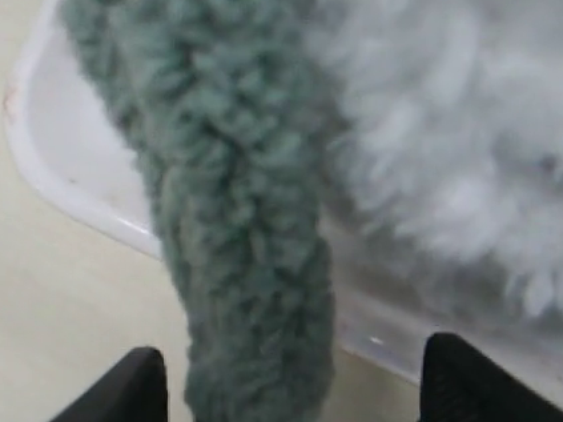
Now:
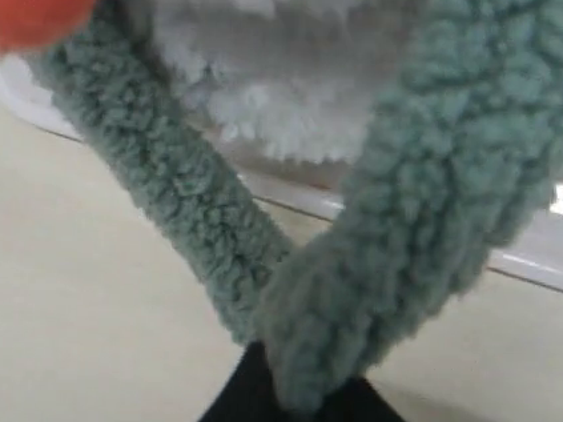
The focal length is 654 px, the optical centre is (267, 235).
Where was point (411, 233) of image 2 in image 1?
moved
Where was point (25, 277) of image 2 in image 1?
[34, 412]
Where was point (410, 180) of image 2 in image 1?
moved
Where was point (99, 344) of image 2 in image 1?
out of view
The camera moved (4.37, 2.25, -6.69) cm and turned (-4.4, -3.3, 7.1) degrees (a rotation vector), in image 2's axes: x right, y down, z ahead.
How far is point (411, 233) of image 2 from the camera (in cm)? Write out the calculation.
Match in image 1: it moved, so can't triangulate
Estimated depth ≈ 9.3 cm
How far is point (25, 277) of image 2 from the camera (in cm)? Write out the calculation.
Match in image 1: (34, 412)
Lens distortion: small
Without the rotation = (34, 412) rotated by (4.4, 3.3, -7.1) degrees = (99, 381)
Disparity in y = 381 − 277 = 104 px
Pixels from centre = 381 − 235 = 146 px
Depth = (focal length × move down − pixels from centre × move ahead) ÷ disparity = (654 × 2.25 − 146 × (-6.69)) ÷ 104 = (1471.5 − (-976.74)) ÷ 104 = 2448.24 ÷ 104 = 23.5 cm
